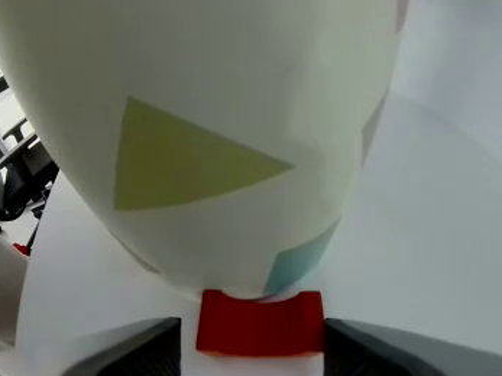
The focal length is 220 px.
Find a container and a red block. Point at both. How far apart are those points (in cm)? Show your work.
Container: pixel (204, 64), depth ≈ 3.5 cm
Red block: pixel (259, 324), depth ≈ 10.7 cm
Difference in the image plane ≈ 8.6 cm
Depth difference = 10.7 - 3.5 = 7.2 cm
Total distance = √(difference in the image plane² + depth difference²) = √(8.6² + 7.2²) = 11.2 cm
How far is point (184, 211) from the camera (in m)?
0.064
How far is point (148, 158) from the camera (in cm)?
4.9
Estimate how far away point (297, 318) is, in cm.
10.5
